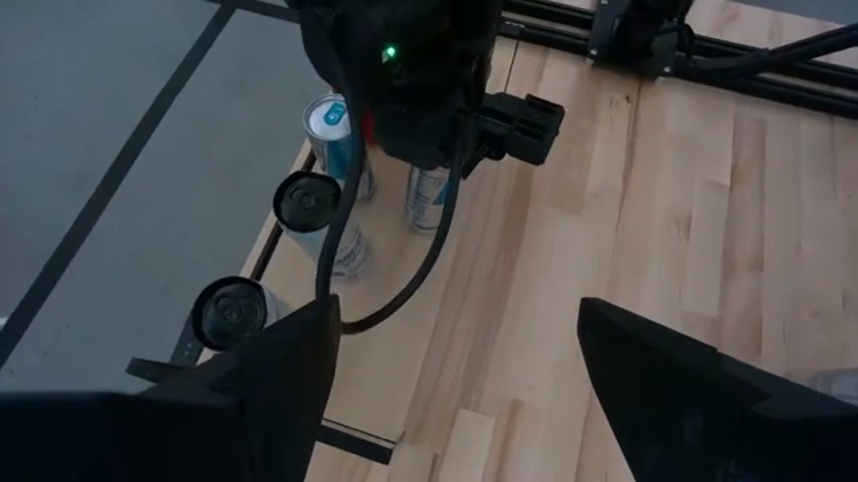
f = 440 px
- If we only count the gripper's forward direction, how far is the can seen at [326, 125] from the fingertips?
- About 0.309 m
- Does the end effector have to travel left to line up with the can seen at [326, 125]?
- Yes
